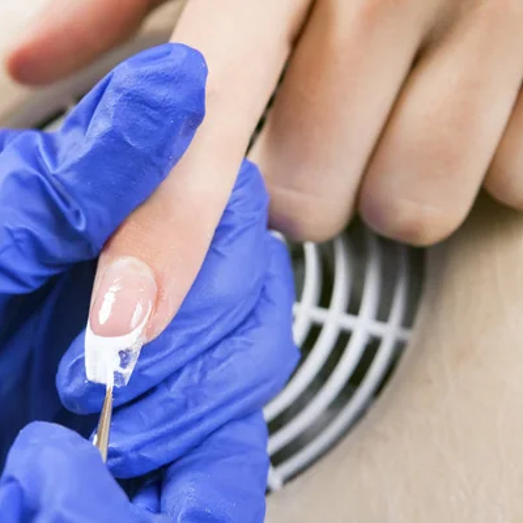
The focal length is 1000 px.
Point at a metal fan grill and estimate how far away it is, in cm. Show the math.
Position in the image: (327, 311)
Opposite edges: (96, 64), (378, 390)
Apparent size = sqrt((378 - 96)^2 + (390 - 64)^2) = 431 px
Physical size ≈ 9.0 cm
Depth = focal length * physical size / apparent size = 1000 * 9.0 / 431 = 20.9 cm
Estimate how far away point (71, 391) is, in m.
0.162
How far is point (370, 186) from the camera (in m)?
0.188
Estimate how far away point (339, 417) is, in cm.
20.0
